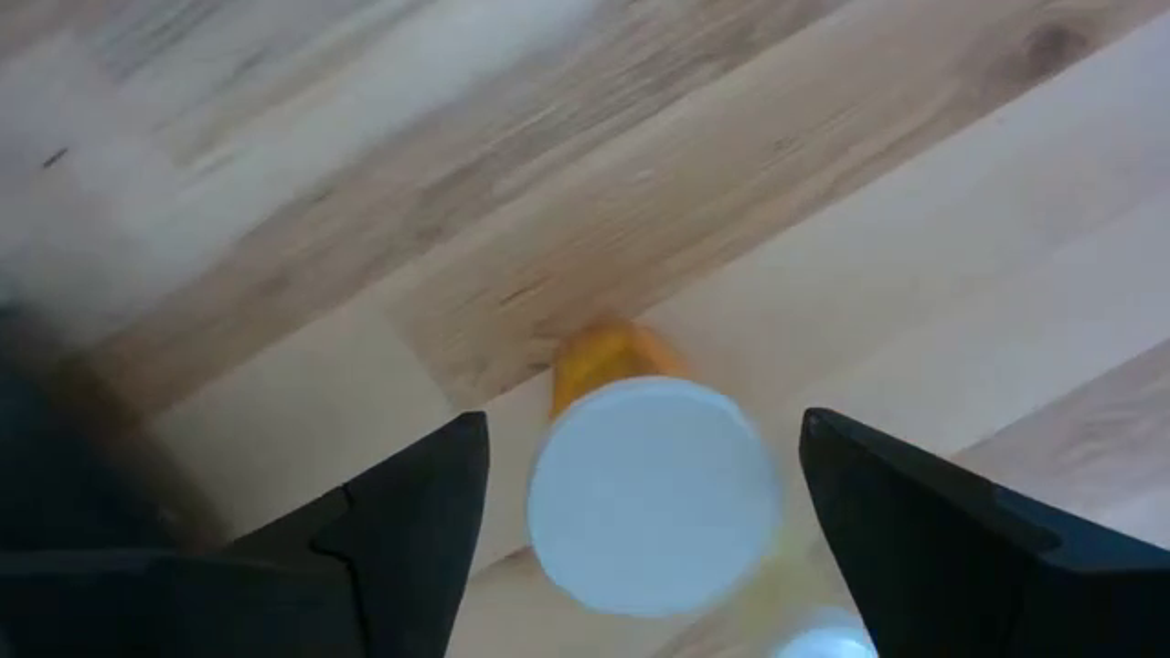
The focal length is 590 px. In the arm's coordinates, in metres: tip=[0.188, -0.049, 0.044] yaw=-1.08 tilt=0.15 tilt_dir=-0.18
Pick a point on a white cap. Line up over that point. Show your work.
White cap: pixel (655, 485)
Going straight down, the gripper lands at: (645, 438)
Gap right in the image ≈ 0.000 m
Gap up in the image ≈ -0.006 m
Image right, in the arm's axes = (cos(yaw), sin(yaw)) = (cos(-1.08), sin(-1.08)) = (0.471, -0.882)
Image up, in the arm's axes = (-sin(yaw), cos(yaw)) = (0.882, 0.471)
Move = gap right × image right + gap up × image up = 0.000 × (0.471, -0.882) + (-0.006) × (0.882, 0.471) = (-0.005, -0.003) m
Target = tip + move = (0.188, -0.049) + (-0.005, -0.003) = (0.183, -0.052) m
Distance to move = √((-0.005)² + (-0.003)²) = 0.006 m
Lined up already (within 0.02 m)? 0.006 < 0.02, so yes
